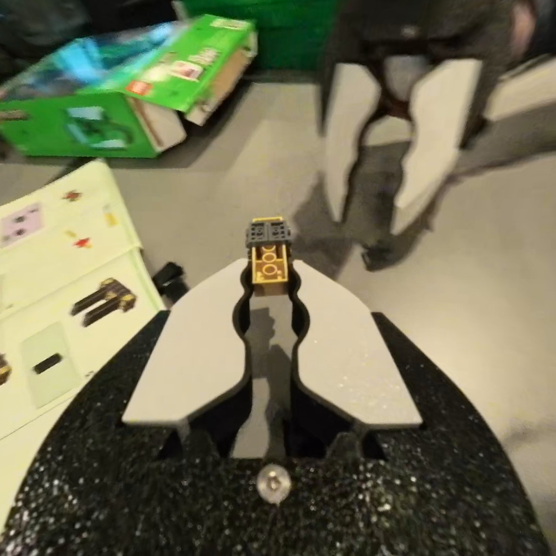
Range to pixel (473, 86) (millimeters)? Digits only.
152

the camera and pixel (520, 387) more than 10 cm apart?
yes

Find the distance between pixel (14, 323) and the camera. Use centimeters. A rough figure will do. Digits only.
22

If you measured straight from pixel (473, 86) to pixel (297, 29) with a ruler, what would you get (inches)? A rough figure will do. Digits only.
13

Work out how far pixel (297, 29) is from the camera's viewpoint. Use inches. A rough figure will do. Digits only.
15

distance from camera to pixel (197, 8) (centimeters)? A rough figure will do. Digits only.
42

